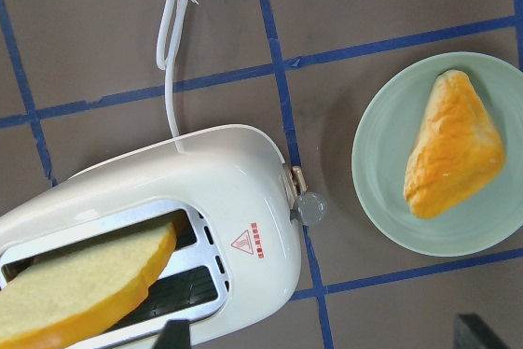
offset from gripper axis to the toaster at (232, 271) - 4.9 centimeters to the left, then 2.1 centimeters down
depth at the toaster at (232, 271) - 28.6 centimeters
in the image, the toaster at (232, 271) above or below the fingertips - above
